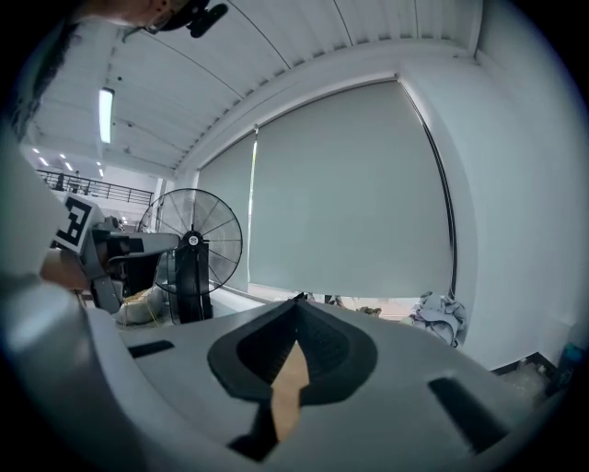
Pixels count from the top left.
Question: Guess how far the spot at pixel x=194, y=133 is from the lens. Give it in centimeters. Roughly is fine. Reply in plain English.
Answer: Somewhere near 184 cm.

Question: The spot at pixel x=284, y=117 is how far from the camera in centimeters? Roughly is fine. Reply in plain English.
Answer: About 137 cm.

Question: The spot at pixel x=190, y=143 — depth in centimeters? Roughly is fine. Reply in plain English.
Answer: It's 205 cm away.

